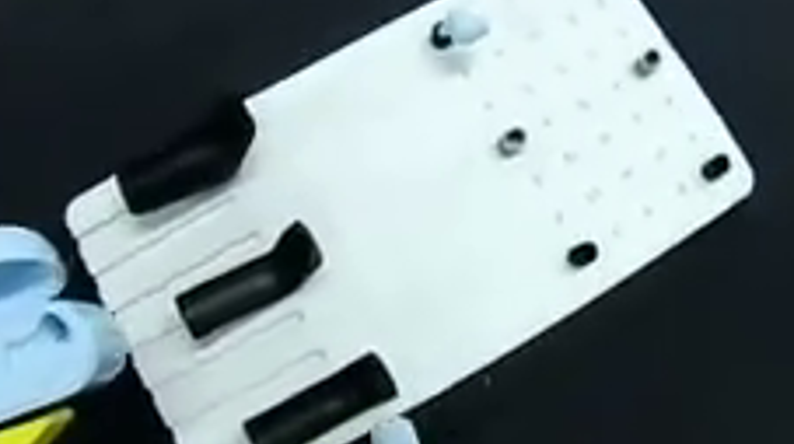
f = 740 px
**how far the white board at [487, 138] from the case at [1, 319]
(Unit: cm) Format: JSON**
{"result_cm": 23.3}

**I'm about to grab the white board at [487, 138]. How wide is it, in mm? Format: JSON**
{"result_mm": 158}

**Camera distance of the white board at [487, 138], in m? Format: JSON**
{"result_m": 0.337}

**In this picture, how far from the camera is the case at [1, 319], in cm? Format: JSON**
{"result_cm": 15.3}

